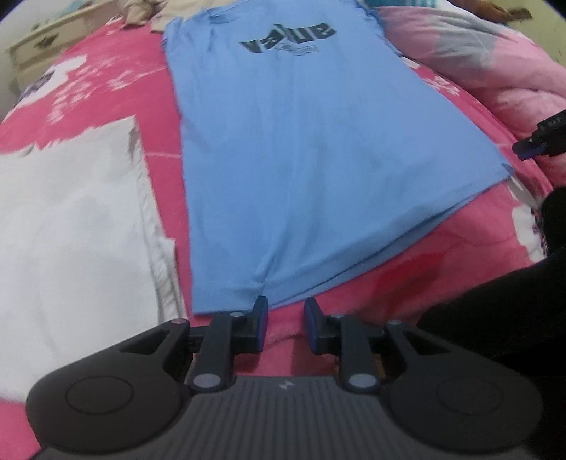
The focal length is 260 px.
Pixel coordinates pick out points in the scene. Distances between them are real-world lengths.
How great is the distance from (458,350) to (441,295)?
125 millimetres

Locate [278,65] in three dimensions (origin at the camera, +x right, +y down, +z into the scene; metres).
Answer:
(-0.012, -0.225, 0.287)

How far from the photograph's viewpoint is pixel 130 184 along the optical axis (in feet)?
0.528

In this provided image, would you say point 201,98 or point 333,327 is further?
point 201,98

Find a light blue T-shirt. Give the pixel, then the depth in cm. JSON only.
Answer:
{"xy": [304, 149], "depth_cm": 20.8}

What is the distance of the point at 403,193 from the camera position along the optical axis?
20.4 centimetres

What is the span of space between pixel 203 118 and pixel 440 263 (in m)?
0.234

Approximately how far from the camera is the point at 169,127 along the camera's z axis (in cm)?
20.7

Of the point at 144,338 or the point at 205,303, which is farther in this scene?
the point at 205,303

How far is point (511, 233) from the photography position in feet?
0.739

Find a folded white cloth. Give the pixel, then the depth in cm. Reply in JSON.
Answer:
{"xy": [71, 230], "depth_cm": 12.2}

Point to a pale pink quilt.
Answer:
[495, 71]

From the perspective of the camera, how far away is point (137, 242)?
0.136m

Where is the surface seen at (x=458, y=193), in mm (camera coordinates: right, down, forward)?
(173, -48, 226)

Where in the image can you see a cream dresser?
(46, 39)

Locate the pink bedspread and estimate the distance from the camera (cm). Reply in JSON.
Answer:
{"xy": [117, 81], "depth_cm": 24.0}

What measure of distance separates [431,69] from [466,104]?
14.0 cm

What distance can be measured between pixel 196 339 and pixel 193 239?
3.22 inches

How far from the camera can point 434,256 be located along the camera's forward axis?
18.4cm

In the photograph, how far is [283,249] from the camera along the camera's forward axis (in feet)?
0.517

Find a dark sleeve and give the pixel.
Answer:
(513, 301)

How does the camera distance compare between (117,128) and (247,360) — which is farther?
(117,128)

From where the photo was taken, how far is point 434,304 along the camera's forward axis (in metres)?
0.163
